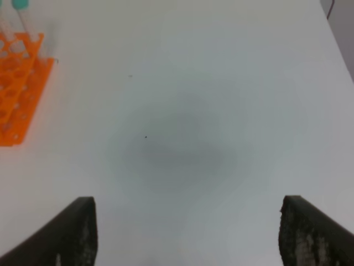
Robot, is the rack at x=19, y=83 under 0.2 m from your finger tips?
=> no
